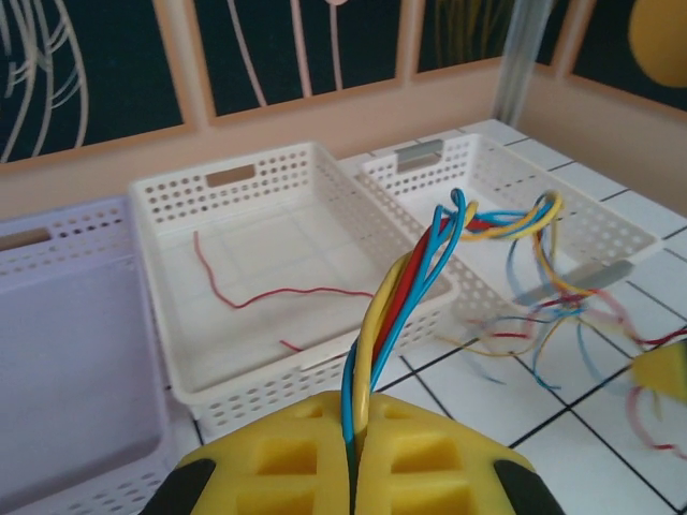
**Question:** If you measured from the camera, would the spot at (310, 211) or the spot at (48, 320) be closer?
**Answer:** The spot at (48, 320) is nearer the lens.

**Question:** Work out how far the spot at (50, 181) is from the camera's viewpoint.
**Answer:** About 0.52 meters from the camera.

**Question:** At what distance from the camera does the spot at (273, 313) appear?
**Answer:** It's roughly 0.46 meters from the lens.

